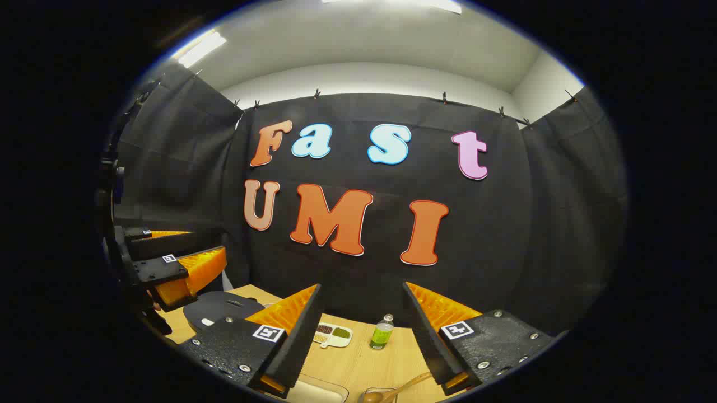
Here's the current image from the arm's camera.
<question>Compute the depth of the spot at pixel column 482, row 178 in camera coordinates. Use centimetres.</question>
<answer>67.9 centimetres.</answer>
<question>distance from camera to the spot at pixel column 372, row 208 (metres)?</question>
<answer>0.741 metres.</answer>
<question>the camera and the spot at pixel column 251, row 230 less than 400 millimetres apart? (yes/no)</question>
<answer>No.</answer>
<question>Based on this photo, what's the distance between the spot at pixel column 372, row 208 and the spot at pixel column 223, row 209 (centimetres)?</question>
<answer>90.3 centimetres.</answer>
